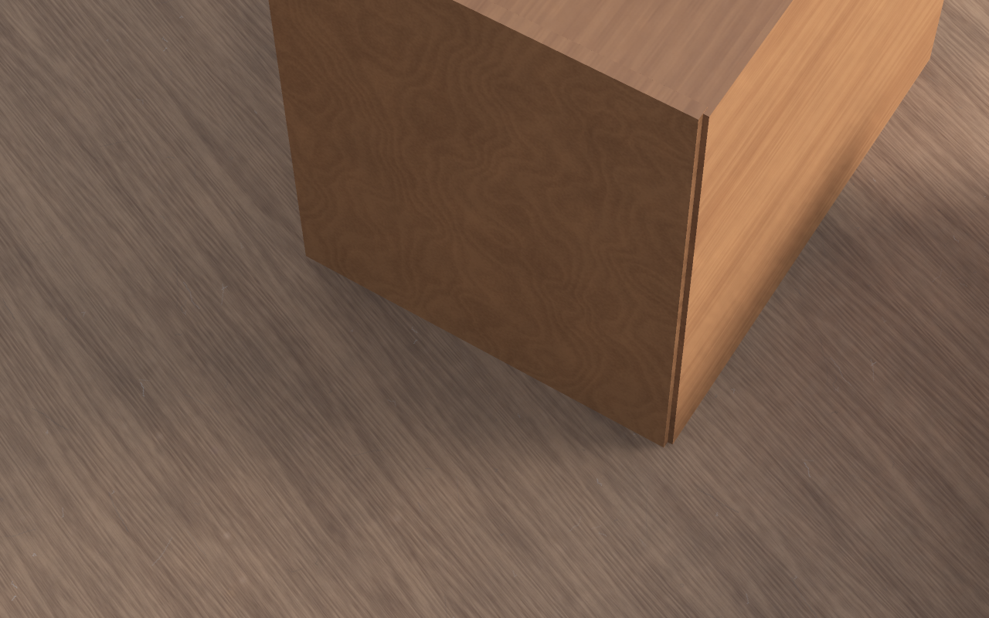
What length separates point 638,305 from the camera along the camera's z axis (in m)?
1.318

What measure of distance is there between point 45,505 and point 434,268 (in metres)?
0.277

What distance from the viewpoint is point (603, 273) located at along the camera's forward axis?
1313 mm

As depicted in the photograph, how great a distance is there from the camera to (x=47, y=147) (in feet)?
5.115

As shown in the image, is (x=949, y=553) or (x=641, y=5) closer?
(x=641, y=5)

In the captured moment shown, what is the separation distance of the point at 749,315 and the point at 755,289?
2.8 centimetres

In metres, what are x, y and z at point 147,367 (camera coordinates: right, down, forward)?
(-0.218, 0.037, 1.468)

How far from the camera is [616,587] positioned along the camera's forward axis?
4.543ft

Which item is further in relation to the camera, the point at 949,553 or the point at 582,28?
the point at 949,553

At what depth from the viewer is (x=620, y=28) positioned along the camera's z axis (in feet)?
3.864

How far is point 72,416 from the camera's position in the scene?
1.450 metres

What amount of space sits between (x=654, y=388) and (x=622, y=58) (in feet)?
0.912

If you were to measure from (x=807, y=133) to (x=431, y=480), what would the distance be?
12.19 inches

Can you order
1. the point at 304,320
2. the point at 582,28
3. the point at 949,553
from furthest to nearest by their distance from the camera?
the point at 304,320, the point at 949,553, the point at 582,28

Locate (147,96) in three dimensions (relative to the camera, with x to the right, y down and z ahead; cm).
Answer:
(-23.5, -14.4, 158.0)

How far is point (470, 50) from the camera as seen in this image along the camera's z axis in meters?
1.214

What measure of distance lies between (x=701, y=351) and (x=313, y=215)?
26.2 cm

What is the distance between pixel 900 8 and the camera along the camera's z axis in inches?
56.20

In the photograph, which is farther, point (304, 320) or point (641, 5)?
point (304, 320)

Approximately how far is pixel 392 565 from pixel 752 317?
0.279m

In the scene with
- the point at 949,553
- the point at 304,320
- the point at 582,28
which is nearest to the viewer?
the point at 582,28

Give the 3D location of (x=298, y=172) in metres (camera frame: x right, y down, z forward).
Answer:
(-0.120, -0.083, 1.428)

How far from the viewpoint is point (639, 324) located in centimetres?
133.5
